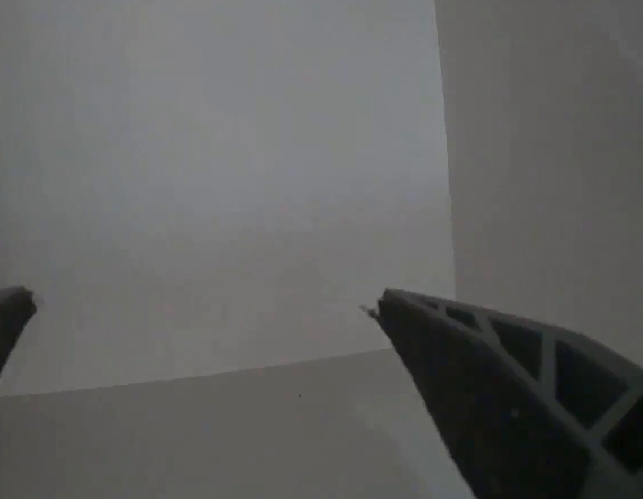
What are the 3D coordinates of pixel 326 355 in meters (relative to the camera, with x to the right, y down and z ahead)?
(0.007, 0.113, 0.608)

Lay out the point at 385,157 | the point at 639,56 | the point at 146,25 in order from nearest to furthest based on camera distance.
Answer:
the point at 639,56
the point at 146,25
the point at 385,157

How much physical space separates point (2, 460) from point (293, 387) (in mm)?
288

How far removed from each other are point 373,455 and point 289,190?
0.782 feet

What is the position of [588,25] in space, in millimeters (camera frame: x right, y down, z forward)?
(149, -118, 295)

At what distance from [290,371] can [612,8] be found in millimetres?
445

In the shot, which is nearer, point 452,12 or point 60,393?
point 452,12

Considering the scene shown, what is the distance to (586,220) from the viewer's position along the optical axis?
0.349m

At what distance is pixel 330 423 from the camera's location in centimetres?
52.3

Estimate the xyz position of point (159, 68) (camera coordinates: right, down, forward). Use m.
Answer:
(-0.139, -0.156, 0.455)

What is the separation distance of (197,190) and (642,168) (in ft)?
1.162

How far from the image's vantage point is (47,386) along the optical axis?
1.871 feet

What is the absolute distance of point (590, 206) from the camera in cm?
34.2

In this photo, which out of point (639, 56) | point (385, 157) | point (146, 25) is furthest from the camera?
point (385, 157)

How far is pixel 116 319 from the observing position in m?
0.550

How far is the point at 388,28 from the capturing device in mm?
478

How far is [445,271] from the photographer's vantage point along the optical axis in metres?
0.589

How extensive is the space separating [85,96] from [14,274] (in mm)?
199

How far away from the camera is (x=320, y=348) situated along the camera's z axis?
0.603 meters

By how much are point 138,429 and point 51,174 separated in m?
0.257

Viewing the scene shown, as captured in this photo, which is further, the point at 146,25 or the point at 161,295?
the point at 161,295

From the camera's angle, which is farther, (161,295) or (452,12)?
(161,295)

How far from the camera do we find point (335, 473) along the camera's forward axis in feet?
1.545
